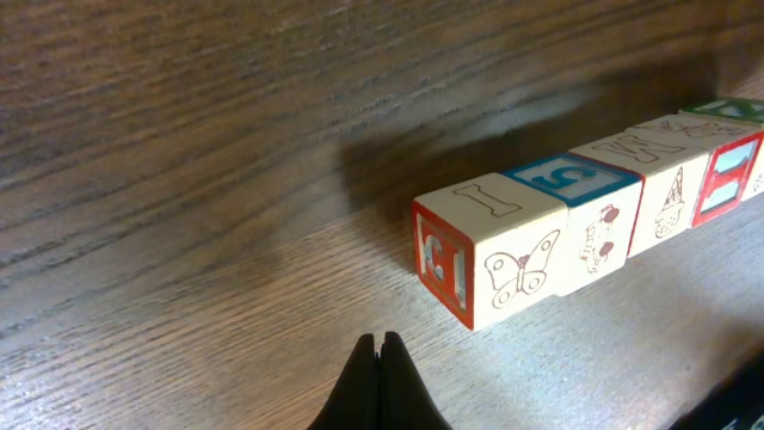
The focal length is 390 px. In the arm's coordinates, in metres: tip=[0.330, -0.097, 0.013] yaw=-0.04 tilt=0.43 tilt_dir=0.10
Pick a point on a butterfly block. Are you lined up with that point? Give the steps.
Butterfly block: at (490, 225)
Going straight down, the gripper lands at: (344, 296)
Gap right in the picture ≈ 0.030 m
Gap up in the picture ≈ 0.029 m
Picture right, in the arm's axes = (cos(yaw), sin(yaw)) = (cos(-0.04), sin(-0.04)) = (0.999, -0.040)
Picture up, in the arm's axes = (-sin(yaw), cos(yaw)) = (0.040, 0.999)
Move = gap right * picture right + gap up * picture up = 0.030 * (0.999, -0.040) + 0.029 * (0.040, 0.999) = (0.031, 0.028) m
New position = tip + move = (0.330, -0.097) + (0.031, 0.028) = (0.361, -0.069) m
Distance to move = sqrt(0.031^2 + 0.028^2) = 0.042 m
Lined up (within 0.02 m)? 0.042 >= 0.02, so no
